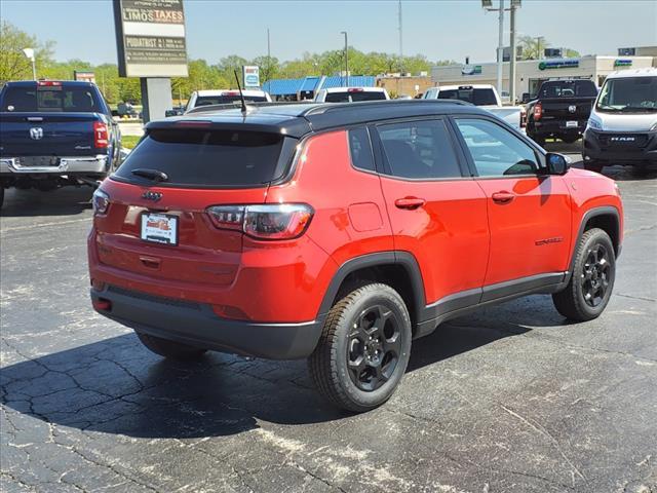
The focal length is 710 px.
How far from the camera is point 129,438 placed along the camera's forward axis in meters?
3.89

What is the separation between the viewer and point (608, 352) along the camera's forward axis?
196 inches

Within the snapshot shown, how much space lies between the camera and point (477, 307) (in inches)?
185

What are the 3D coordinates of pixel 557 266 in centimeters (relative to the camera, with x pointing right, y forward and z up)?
(169, 526, -15)

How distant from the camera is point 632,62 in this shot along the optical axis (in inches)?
2825

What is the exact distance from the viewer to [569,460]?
11.4 ft

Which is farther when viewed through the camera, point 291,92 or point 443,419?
point 291,92

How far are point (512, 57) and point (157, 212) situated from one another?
31973mm

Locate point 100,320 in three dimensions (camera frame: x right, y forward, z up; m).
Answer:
(-1.94, 6.06, -0.63)

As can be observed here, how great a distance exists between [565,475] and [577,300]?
7.88ft

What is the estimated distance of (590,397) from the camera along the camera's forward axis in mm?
4207

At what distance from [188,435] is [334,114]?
1964 mm

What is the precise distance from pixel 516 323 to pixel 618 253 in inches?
44.1

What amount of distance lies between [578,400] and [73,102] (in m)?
11.4

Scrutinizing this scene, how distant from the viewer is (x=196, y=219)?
373cm

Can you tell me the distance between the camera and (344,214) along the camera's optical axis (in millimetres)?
3814

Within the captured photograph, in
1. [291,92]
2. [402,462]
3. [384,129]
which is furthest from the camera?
[291,92]

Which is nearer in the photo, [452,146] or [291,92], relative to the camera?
[452,146]

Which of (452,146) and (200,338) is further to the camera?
(452,146)

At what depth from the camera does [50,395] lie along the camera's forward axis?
14.9ft

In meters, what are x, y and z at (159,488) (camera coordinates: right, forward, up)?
(-0.79, 3.36, -1.14)

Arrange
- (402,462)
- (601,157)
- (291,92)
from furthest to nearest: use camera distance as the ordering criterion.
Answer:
1. (291,92)
2. (601,157)
3. (402,462)

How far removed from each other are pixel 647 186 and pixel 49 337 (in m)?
11.8
